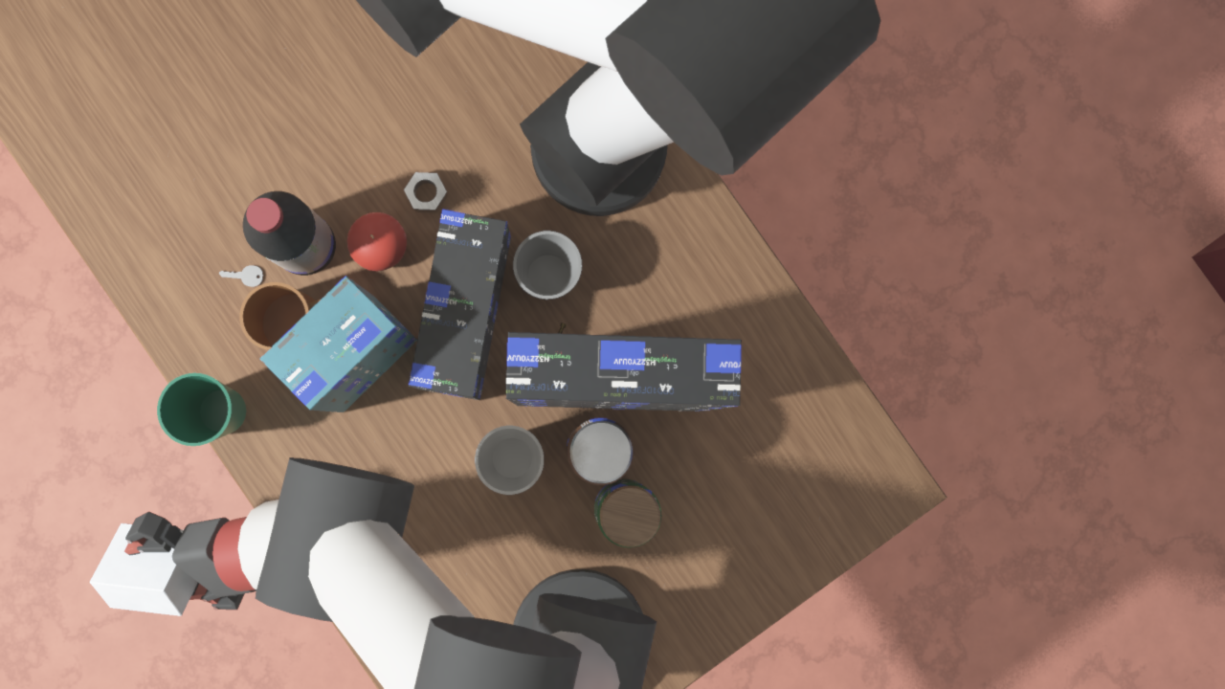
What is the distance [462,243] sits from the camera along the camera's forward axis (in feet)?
3.89

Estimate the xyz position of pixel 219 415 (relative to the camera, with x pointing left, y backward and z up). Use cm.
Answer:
(40.8, -125.9, -7.4)

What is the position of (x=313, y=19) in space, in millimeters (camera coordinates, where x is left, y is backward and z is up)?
(320, -1297, 348)

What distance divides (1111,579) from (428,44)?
1712 millimetres

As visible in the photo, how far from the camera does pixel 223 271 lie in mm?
1271

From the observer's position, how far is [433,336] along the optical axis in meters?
1.18

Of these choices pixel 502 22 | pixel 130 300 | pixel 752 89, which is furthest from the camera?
pixel 130 300

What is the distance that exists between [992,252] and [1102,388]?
306 mm

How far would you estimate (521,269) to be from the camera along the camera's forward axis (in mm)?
1238

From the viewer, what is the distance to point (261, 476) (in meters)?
1.26

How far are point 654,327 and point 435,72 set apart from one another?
360 millimetres

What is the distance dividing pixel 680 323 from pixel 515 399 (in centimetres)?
33.6

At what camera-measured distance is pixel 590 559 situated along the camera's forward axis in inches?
50.00

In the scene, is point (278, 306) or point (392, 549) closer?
point (392, 549)

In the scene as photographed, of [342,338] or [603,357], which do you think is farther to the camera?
[342,338]

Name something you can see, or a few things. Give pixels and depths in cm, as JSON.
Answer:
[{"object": "jar", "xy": [600, 451], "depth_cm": 113.0}, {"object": "cup", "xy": [509, 459], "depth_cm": 126.9}]

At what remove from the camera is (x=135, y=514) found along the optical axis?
2.03 meters

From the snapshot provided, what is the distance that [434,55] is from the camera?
130.0cm
